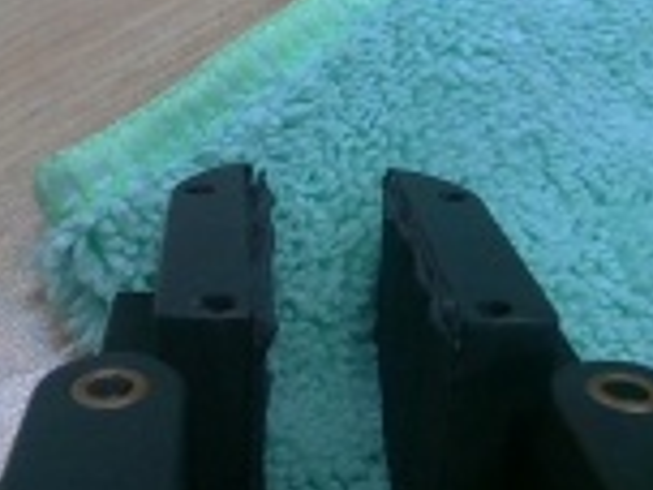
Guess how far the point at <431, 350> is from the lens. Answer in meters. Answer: About 0.08 meters.
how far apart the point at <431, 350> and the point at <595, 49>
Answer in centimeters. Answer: About 6 centimeters.
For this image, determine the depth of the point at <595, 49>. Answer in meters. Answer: About 0.13 meters.
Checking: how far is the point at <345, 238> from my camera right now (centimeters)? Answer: About 10 centimeters.
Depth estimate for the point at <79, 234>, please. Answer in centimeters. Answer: About 10 centimeters.
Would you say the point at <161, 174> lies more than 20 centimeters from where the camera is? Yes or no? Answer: No.
